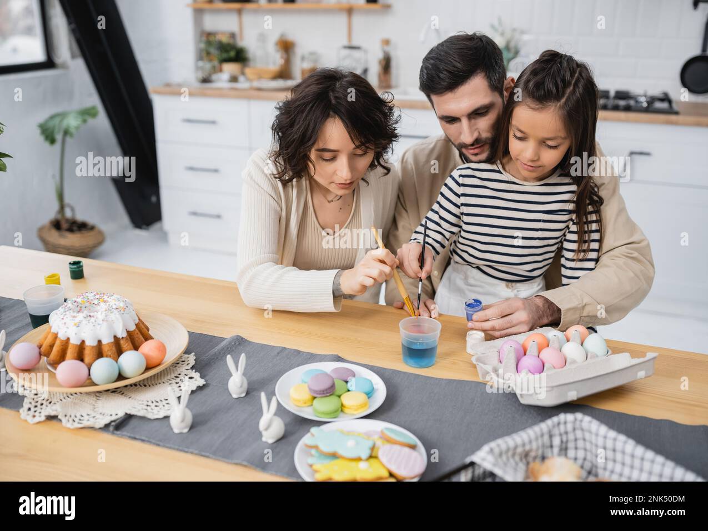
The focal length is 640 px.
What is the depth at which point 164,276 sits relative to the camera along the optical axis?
1689 millimetres

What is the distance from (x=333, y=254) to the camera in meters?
1.80

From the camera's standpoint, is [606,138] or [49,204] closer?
[606,138]

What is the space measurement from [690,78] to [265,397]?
3.17 m

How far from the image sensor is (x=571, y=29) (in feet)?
11.3

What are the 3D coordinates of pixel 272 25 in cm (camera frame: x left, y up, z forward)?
(52, 152, 403)

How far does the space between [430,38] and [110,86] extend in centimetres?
191

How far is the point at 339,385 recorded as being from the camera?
3.72 ft

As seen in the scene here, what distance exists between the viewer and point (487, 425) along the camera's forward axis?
1.06 meters

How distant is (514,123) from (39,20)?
333cm

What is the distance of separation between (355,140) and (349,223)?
31 centimetres

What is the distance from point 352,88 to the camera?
5.08ft

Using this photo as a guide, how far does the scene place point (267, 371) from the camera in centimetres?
122

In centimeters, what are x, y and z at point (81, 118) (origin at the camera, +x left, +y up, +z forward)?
(150, 81, 350)

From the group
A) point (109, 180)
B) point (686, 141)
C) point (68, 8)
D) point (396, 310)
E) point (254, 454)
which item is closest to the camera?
point (254, 454)

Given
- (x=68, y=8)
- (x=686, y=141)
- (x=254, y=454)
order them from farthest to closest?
(x=68, y=8)
(x=686, y=141)
(x=254, y=454)

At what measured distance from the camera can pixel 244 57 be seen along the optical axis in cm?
410

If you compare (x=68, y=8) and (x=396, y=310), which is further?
(x=68, y=8)

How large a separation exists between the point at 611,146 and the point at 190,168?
2344mm

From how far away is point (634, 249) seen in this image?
1561mm

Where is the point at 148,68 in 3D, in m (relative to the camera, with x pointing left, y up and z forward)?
(1.39, 1.33, 4.29)

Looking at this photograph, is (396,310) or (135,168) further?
(135,168)

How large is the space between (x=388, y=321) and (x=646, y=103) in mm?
2219
